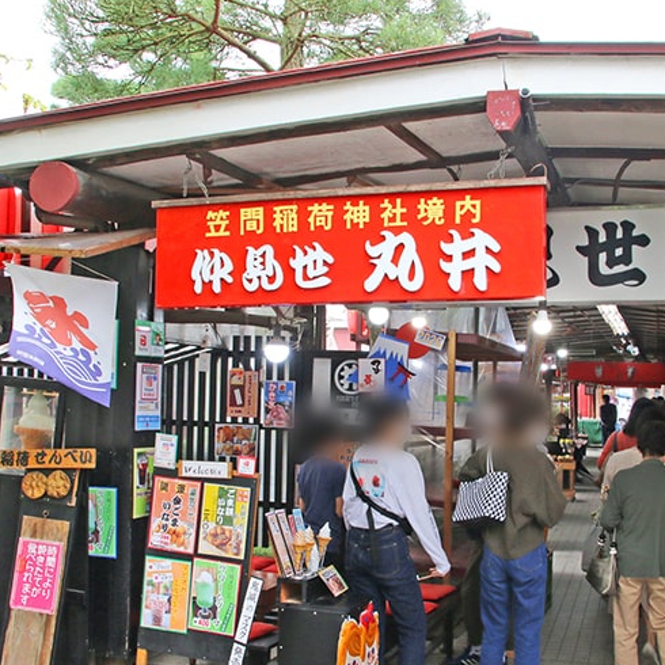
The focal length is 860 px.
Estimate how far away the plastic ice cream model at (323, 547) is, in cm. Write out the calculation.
Edge pixels: (320, 528), (323, 565)
Real span ≈ 25.0 cm
Span in pixels = √((323 - 320)² + (565 - 528)²) = 37 px
Depth = focal length × real span / span in pixels = 860 × 25.0 / 37 = 581.1 cm
